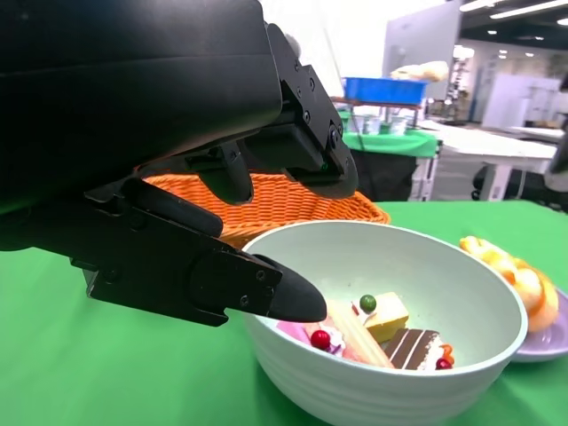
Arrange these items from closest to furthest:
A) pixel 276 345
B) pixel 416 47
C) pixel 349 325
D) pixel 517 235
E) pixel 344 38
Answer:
pixel 276 345 < pixel 349 325 < pixel 517 235 < pixel 416 47 < pixel 344 38

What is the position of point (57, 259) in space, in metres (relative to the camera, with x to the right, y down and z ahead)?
(-0.285, 0.055, 0.420)

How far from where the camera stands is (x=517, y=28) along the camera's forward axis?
4579 mm

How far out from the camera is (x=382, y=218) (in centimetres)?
39.3

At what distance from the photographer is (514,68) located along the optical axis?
4758 millimetres

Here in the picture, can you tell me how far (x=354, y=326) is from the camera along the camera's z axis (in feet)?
0.877

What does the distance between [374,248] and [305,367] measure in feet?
0.607

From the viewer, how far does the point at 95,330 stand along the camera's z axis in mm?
313

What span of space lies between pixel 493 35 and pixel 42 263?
5751 mm

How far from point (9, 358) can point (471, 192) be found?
2248mm

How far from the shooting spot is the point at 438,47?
131.0 cm

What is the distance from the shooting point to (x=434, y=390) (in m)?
0.170

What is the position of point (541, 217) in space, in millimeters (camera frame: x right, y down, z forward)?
(490, 6, 667)

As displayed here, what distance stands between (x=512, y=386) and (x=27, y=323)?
42.9cm

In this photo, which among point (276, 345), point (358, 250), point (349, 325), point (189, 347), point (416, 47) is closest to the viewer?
point (276, 345)

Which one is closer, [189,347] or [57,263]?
[189,347]

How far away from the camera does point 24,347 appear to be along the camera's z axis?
290 millimetres

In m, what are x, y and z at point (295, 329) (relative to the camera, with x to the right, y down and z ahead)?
(0.004, 0.081, 0.246)

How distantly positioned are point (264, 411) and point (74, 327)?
19.6cm

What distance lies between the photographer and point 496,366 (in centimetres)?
17.8

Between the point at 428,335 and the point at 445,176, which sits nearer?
the point at 428,335

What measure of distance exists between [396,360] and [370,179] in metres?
0.891

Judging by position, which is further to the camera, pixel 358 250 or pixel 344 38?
pixel 344 38
